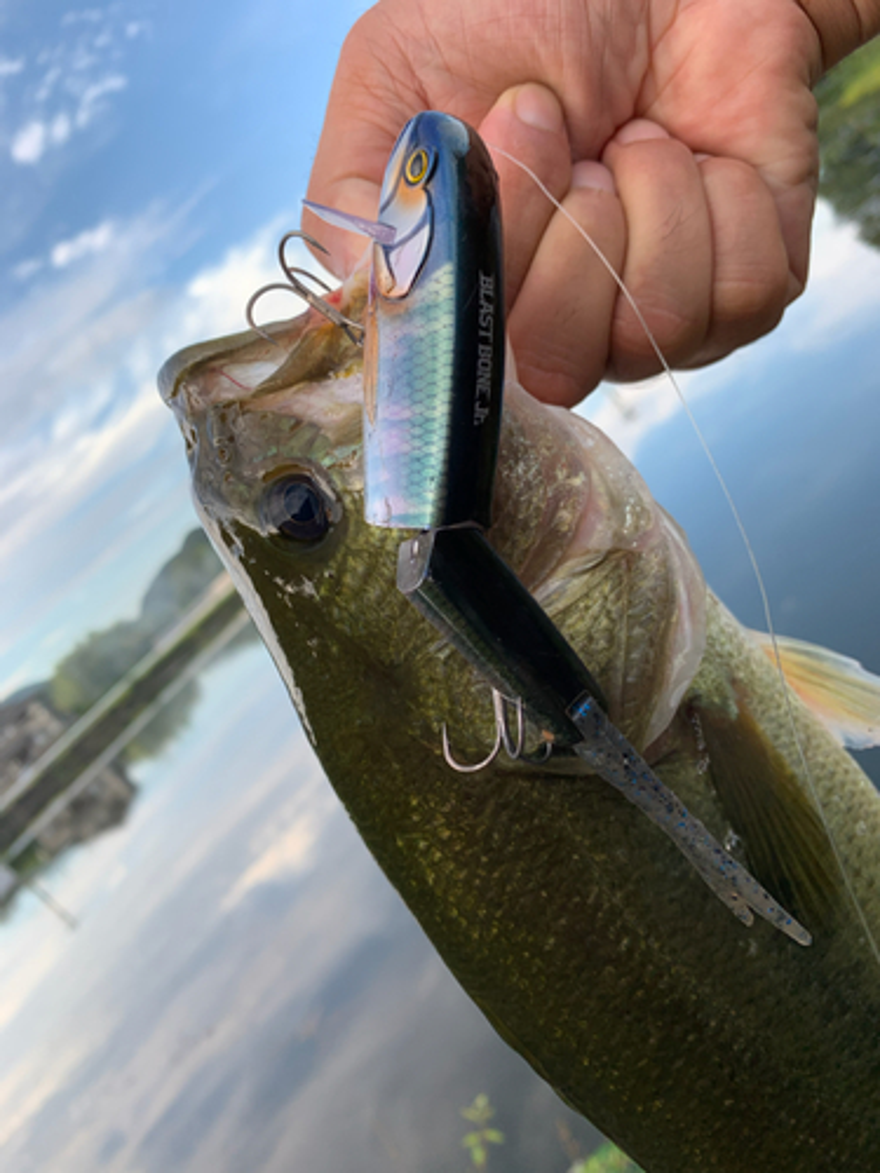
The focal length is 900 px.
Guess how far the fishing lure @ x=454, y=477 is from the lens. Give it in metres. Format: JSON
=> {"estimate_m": 0.133}
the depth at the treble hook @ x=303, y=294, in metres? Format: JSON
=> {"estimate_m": 0.156}
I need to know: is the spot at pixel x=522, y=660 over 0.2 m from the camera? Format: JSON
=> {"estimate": false}
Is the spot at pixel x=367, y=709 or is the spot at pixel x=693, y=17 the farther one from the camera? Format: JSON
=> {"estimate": "spot at pixel x=693, y=17"}
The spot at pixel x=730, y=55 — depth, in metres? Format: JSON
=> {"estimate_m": 0.227}
